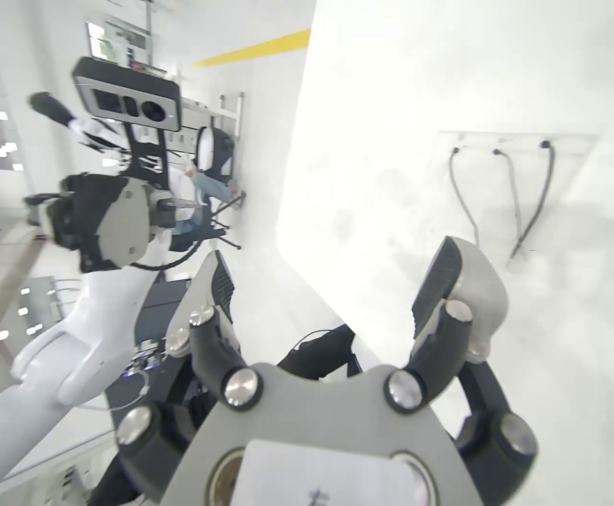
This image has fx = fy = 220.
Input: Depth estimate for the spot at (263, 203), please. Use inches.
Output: 81.7
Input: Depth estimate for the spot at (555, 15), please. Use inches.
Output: 6.0
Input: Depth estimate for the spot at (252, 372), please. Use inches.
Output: 2.4
